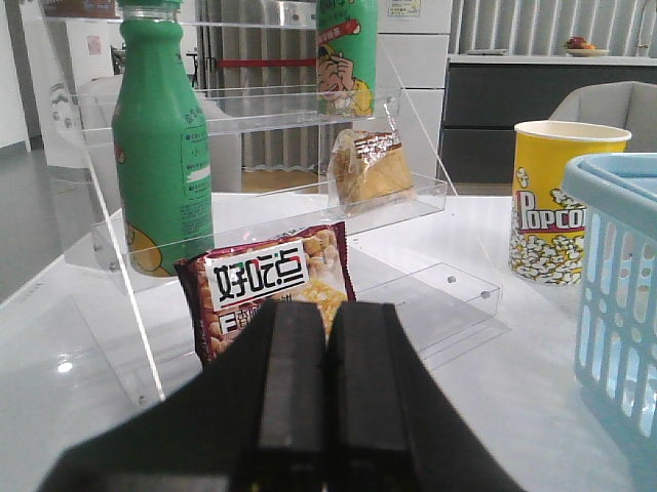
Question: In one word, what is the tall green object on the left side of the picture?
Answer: Bottle

Question: How far do you reckon the green bottle seen at (159,154) is from the popcorn cup seen at (554,200)? Round it.
Answer: 42 cm

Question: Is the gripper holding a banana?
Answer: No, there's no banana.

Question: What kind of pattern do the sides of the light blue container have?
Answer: Its sides have a grid of small holes.

Question: Give me the depth of the green bottle seen at (159,154). Round it.
Answer: 35 cm

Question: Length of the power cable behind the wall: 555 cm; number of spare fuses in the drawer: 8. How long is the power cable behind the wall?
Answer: The power cable behind the wall is 555 cm long.

